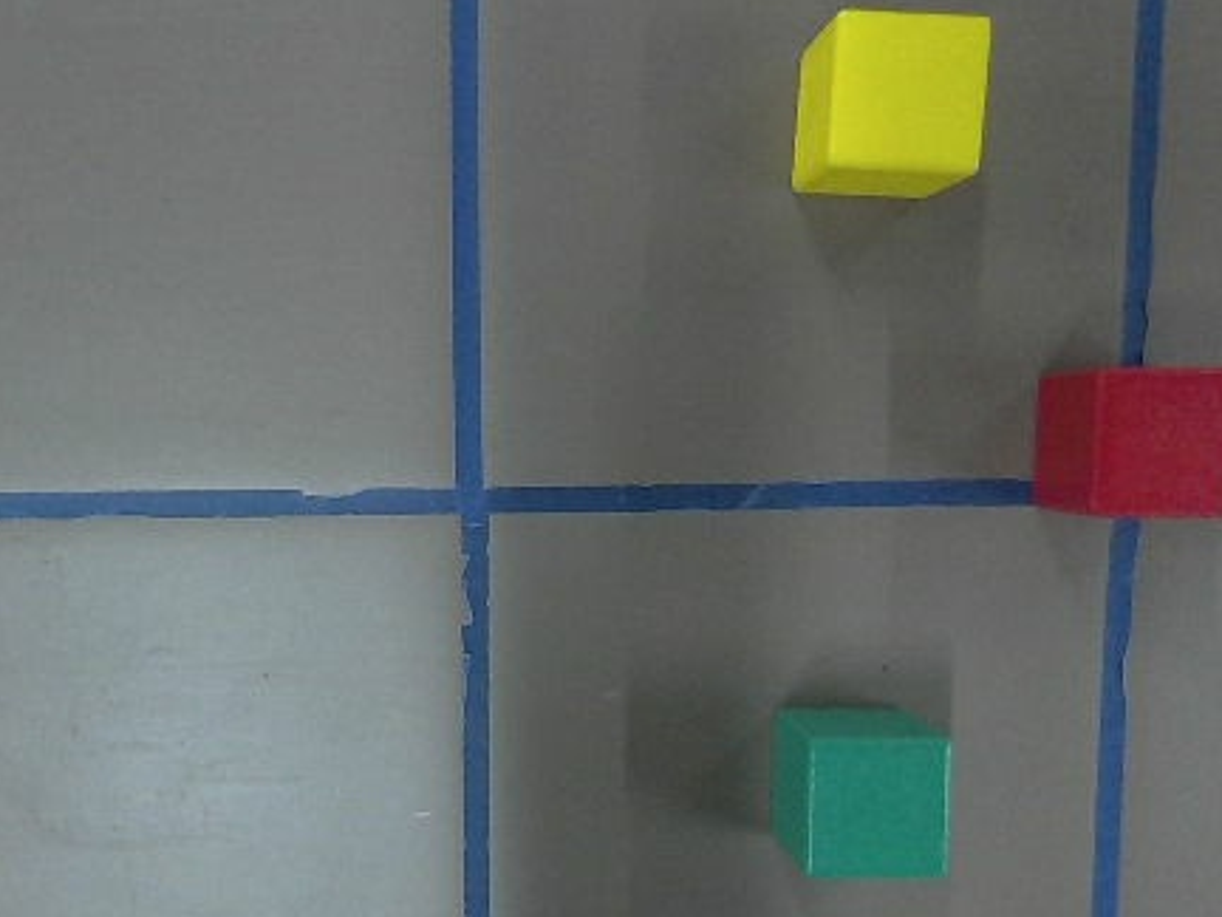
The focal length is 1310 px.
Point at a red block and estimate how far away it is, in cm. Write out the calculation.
Location: (1138, 440)
Edge pixels: (1139, 369), (1139, 516)
Apparent span = 516 − 369 = 147 px
Real span ≈ 4.8 cm
Distance = focal length × real span / apparent span = 1310 × 4.8 / 147 = 42.8 cm
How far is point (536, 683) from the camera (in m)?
0.49
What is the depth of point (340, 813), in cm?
49.6
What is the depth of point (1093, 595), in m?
0.49
